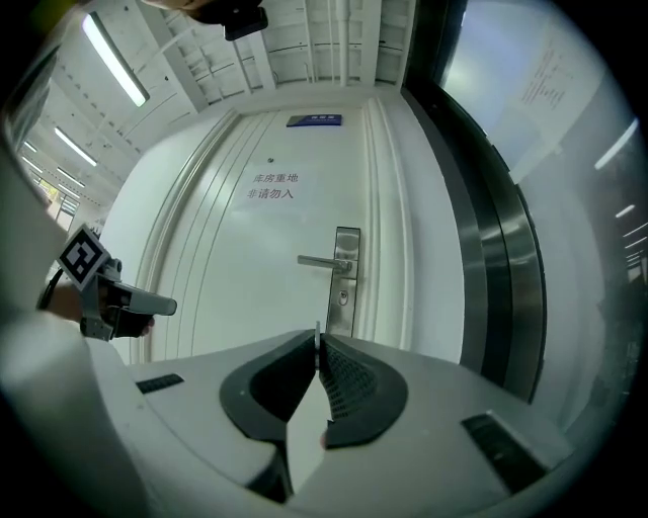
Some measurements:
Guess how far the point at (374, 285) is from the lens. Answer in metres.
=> 0.373 metres
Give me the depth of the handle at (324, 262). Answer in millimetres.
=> 365 millimetres
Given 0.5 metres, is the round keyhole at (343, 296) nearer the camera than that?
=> yep
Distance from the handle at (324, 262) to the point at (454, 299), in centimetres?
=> 38.0 centimetres
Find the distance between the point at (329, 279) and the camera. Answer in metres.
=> 0.418 metres
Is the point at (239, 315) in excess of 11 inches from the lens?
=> yep
